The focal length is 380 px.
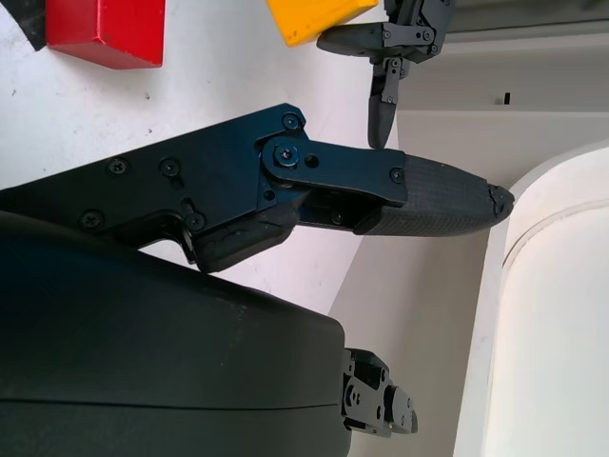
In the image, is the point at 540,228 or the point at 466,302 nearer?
the point at 466,302

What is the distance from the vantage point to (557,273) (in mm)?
1133

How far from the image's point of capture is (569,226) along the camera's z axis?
1.258 meters

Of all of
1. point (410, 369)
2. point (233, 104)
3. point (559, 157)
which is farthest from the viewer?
point (559, 157)

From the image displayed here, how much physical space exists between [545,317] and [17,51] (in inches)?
47.77

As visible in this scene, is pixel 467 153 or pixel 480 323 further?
pixel 467 153

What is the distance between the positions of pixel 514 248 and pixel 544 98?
0.759 m

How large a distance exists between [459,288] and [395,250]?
21.5 centimetres

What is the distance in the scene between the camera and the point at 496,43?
1875mm

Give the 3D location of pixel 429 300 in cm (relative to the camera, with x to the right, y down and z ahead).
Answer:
(33.7, 20.3, 107.4)

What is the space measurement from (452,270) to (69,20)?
1.091 m

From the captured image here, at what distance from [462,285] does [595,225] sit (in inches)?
21.87

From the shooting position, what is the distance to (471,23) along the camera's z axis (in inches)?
78.89

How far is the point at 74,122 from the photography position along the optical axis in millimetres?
247

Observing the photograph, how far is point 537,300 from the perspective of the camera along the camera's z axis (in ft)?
3.546

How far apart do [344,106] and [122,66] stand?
452mm

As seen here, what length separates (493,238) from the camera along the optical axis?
2.986 ft

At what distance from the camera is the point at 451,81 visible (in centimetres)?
182.4

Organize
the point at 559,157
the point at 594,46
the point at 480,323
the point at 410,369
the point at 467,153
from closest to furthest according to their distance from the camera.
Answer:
1. the point at 480,323
2. the point at 410,369
3. the point at 559,157
4. the point at 467,153
5. the point at 594,46

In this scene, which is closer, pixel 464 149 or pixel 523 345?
pixel 523 345

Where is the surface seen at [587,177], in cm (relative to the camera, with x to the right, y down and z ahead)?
(87.8, -16.6, 118.2)

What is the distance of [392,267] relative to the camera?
1129mm

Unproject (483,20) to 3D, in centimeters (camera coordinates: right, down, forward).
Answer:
(91.5, -111.6, 197.7)
